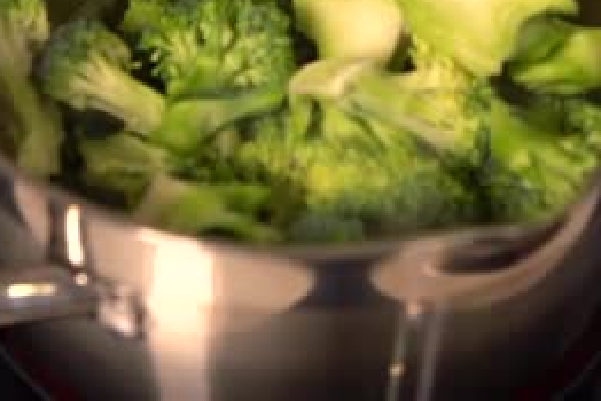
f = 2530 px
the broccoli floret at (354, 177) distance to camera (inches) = 24
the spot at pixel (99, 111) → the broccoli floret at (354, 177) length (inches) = 3
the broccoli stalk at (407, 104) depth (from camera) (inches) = 25
